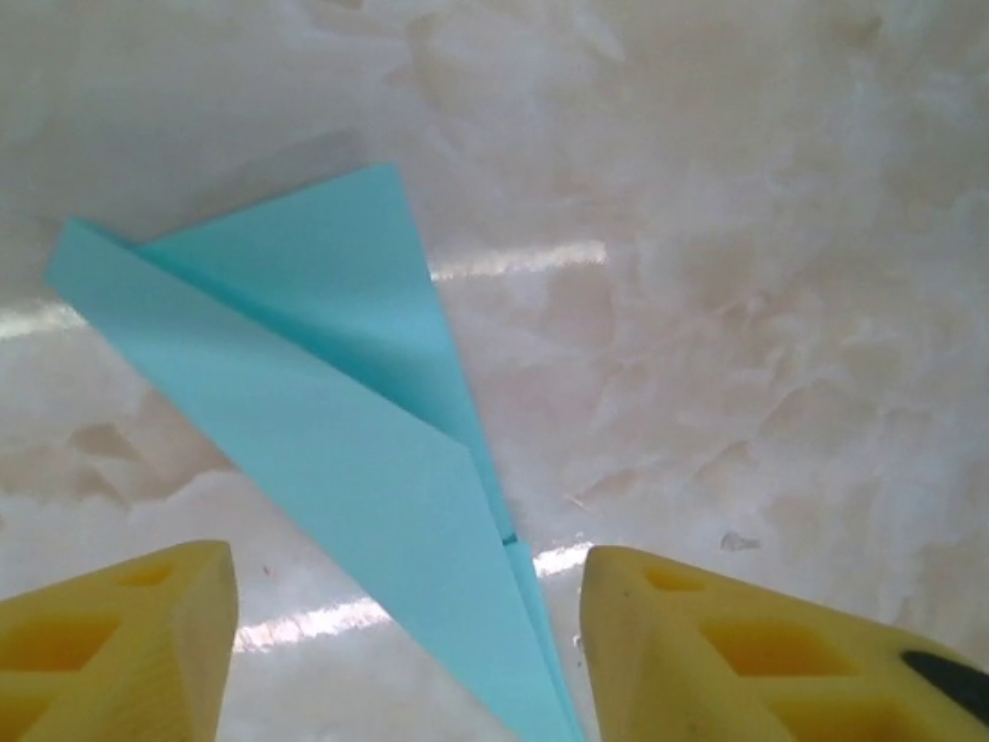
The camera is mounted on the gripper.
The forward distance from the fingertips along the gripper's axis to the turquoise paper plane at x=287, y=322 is 8.0 centimetres.
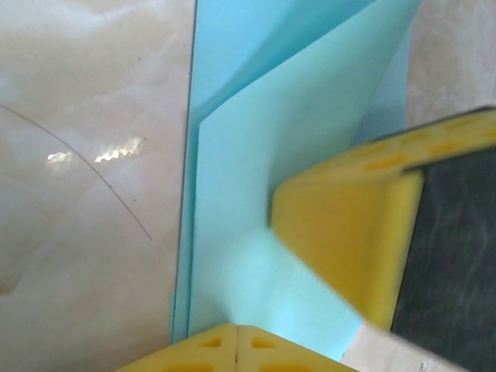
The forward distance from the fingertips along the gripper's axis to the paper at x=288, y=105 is 3.0 centimetres.
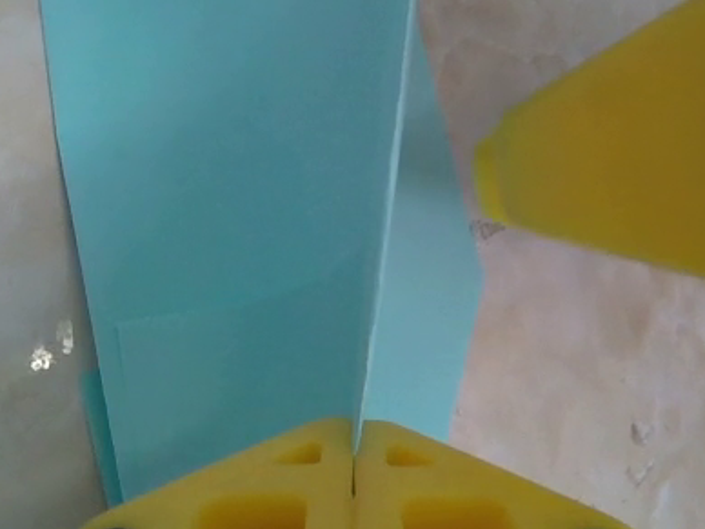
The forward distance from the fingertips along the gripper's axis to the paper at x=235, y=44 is 7.6 centimetres.
